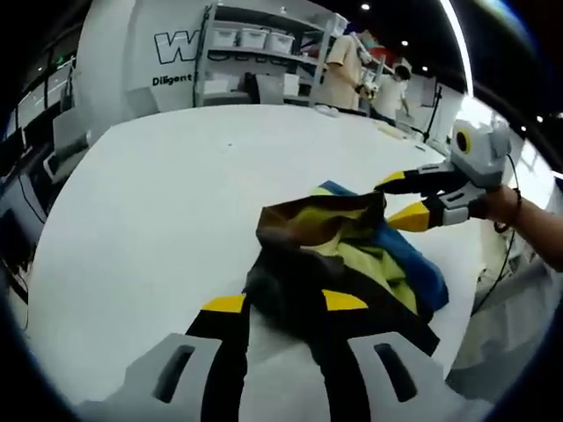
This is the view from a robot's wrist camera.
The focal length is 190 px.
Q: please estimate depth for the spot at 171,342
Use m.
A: Roughly 0.050 m.
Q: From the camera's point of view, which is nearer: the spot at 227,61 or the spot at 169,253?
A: The spot at 169,253.
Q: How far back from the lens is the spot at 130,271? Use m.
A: Maybe 0.159 m.
